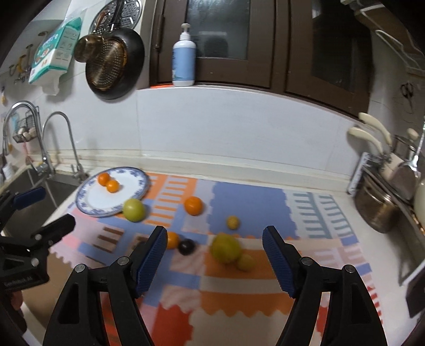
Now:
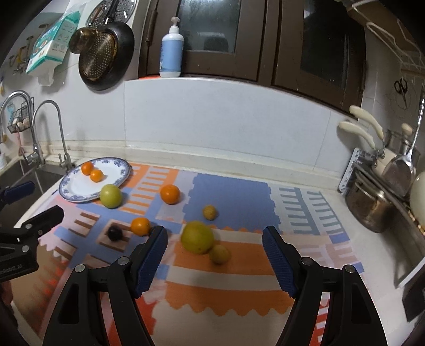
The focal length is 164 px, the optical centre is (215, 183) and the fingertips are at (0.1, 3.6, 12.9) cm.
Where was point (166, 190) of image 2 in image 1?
[190, 203]
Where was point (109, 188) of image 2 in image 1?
[132, 202]
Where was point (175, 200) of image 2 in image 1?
[199, 211]
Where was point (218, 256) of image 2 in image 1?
[245, 264]
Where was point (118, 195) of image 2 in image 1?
[142, 209]
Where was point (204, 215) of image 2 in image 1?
[227, 225]
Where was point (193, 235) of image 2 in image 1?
[224, 246]
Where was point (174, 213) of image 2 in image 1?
[198, 224]
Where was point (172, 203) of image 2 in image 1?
[196, 214]
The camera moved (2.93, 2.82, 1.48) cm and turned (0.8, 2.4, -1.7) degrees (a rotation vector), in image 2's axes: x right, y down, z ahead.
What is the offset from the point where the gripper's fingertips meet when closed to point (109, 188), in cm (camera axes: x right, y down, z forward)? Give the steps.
In image 1: (132, 202)
Lens distortion: too large to triangulate
Estimated depth ≈ 27.1 cm
Right of the camera ≈ -20.5 cm
Down from the camera ≈ 1.0 cm
Offset = (right, down, depth) − fingertips = (-20.5, 1.0, 27.1) − (0.1, 3.6, 12.9) = (-20.6, -2.6, 14.2) cm
If I closed now, would that point be between the fingertips? no
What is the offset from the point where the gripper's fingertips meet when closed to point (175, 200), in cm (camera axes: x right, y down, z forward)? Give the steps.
In image 1: (199, 211)
Lens distortion: small
Corrected for the turn = (199, 211) rotated by (-0.8, -2.4, 1.7) degrees = (191, 213)
Disparity in x = 191 − 175 = 16 px
Pixels from centre = 191 − 215 = -24 px
Depth = (focal length × move right − pixels from centre × move ahead) / disparity = (164 × 2.93 − (-24) × 1.48) / 16 = (480.52 − (-35.52)) / 16 = 516.04 / 16 = 32.3 cm
Right of the camera = (x − centre x) × depth / focal length = (175 − 215) × 32.3 / 164 = -7.9 cm
Down from the camera = (y − centre y) × depth / focal length = (200 − 183) × 32.3 / 164 = 3.3 cm
Offset = (right, down, depth) − fingertips = (-7.9, 3.3, 32.3) − (0.1, 3.6, 12.9) = (-8.0, -0.3, 19.4) cm
If I closed now, would that point be between the fingertips? no
